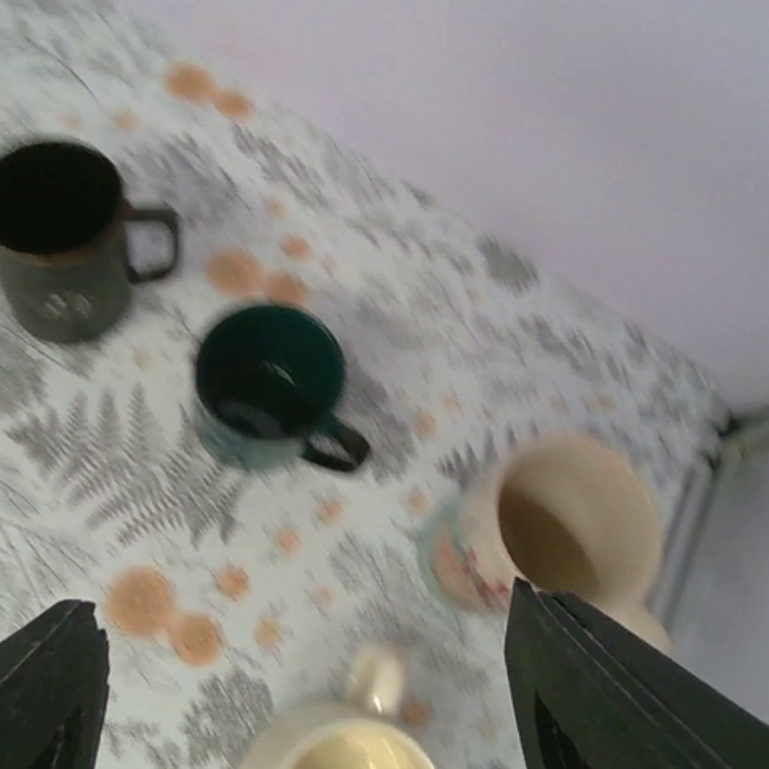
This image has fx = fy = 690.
Horizontal side of the fingertips where the dark green mug at (x=269, y=356) appears: left
the way the dark mug handle at (x=162, y=215) has to move sideways to be horizontally centred in the shot: right.
The vertical direction in the picture that takes the dark mug handle at (x=162, y=215) to the dark green mug at (x=269, y=356) is down.
